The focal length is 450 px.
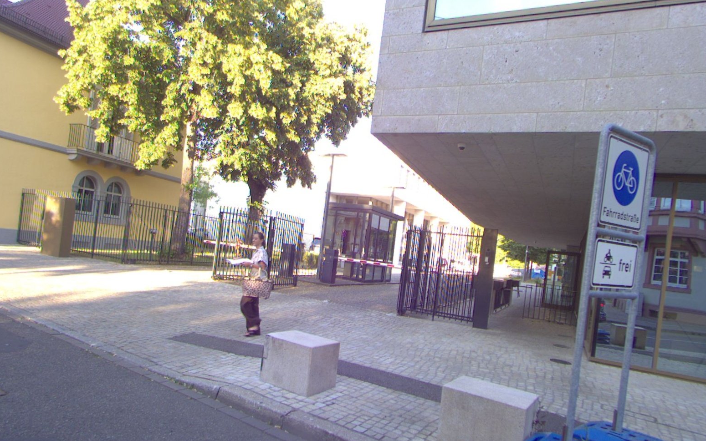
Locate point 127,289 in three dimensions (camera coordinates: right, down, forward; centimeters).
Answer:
(-521, 154, 1017)

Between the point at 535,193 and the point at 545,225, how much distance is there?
6783 mm

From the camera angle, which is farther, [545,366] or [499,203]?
[499,203]

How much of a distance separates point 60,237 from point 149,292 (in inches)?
275

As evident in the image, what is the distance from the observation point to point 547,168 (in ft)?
24.4

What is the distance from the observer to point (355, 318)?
940 cm

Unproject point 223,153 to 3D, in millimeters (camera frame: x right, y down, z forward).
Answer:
(-5563, -2729, 19359)

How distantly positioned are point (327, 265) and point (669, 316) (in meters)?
10.0

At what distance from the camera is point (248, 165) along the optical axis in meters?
20.8

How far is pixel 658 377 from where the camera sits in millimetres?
6598

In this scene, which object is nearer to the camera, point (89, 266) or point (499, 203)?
point (499, 203)

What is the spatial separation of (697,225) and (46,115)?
26.7 m

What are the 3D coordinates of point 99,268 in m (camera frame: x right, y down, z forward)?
(-7.73, 1.41, 13.48)

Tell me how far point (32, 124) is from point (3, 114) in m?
1.07

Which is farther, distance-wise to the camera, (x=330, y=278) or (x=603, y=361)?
(x=330, y=278)

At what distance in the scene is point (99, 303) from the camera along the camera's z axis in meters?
8.28

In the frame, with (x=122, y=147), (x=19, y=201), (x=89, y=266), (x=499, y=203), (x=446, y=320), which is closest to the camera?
(x=446, y=320)

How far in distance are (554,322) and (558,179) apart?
5.65 metres

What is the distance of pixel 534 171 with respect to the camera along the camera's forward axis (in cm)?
779

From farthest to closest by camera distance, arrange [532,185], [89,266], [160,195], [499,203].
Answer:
[160,195] → [89,266] → [499,203] → [532,185]

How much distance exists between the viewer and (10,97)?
1711 centimetres

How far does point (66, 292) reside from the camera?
9.07 metres

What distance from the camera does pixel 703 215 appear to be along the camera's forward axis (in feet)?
60.9
